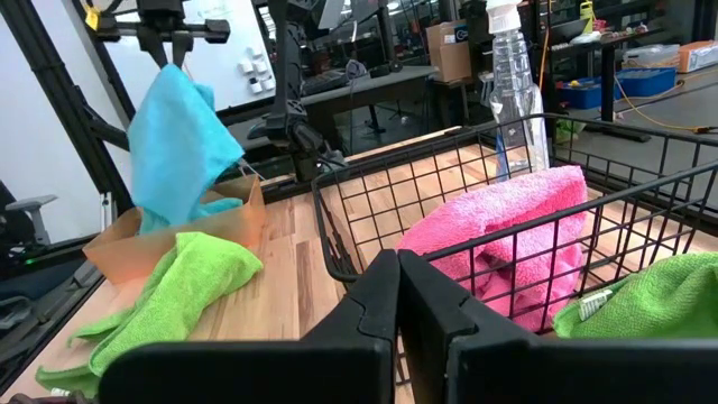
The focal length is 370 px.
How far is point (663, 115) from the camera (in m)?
3.16
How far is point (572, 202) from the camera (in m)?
0.31
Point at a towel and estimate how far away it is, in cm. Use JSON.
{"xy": [172, 139], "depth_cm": 51.6}
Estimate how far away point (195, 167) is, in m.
0.52
